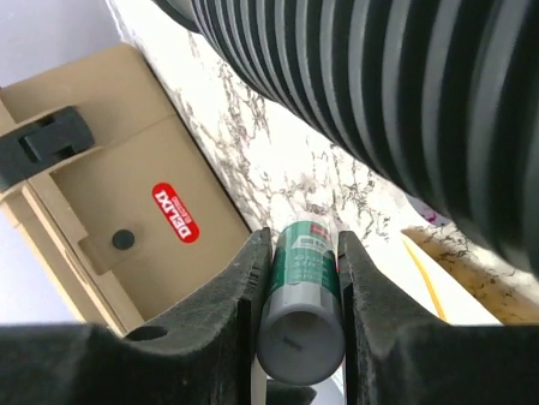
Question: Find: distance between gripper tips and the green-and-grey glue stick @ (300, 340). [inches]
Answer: Roughly 1.8 inches

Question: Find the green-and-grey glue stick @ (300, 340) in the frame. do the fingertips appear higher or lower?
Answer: Higher

